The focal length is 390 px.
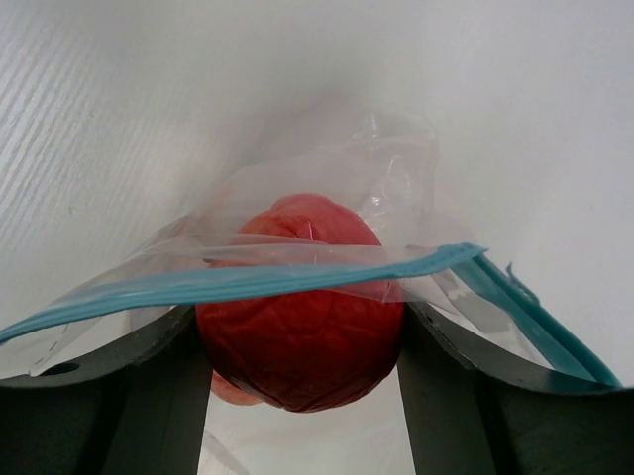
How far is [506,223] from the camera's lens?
25.0 cm

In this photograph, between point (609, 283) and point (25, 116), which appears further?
point (609, 283)

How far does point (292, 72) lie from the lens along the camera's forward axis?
206mm

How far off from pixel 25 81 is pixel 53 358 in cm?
14.3

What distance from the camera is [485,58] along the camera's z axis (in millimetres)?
224

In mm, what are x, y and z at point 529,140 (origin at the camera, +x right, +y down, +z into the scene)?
(133, -63, 240)

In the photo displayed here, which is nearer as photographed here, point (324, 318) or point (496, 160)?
point (324, 318)

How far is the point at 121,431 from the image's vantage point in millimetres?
67

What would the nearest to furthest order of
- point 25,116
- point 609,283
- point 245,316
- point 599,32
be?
point 245,316, point 25,116, point 599,32, point 609,283

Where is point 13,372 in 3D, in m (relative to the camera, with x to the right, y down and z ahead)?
(-0.152, 0.066, 0.192)

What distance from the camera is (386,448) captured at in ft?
0.898

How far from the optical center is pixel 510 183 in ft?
0.802

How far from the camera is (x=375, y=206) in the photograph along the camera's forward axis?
0.226 m

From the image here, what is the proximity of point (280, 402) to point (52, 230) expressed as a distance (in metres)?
0.167

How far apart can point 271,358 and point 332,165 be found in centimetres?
14.2

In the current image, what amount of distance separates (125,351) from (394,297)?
2.77 inches

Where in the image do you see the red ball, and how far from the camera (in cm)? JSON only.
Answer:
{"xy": [296, 336], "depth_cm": 9.8}

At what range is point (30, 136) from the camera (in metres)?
0.190
